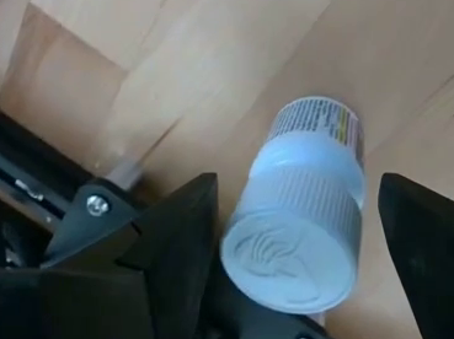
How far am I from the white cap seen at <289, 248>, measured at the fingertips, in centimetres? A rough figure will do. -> I estimate 2 centimetres.
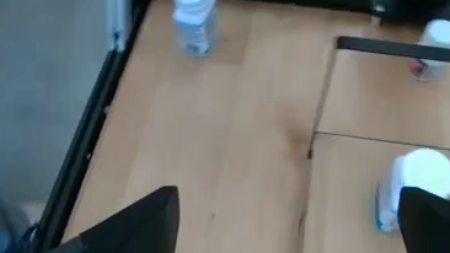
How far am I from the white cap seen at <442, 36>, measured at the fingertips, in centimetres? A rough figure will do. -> I estimate 39 centimetres.
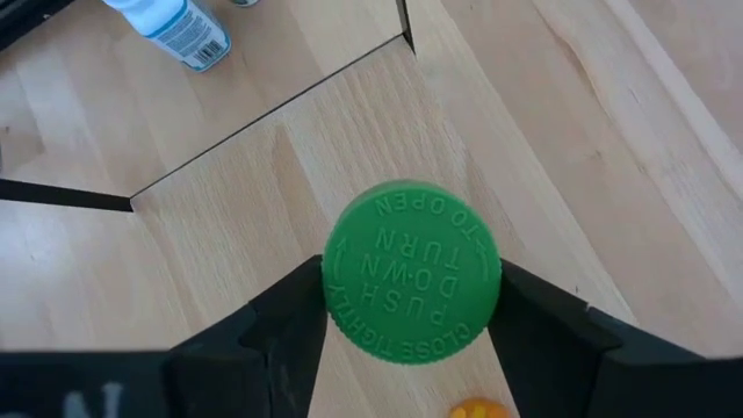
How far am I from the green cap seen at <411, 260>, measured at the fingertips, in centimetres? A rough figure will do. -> I estimate 2 centimetres.
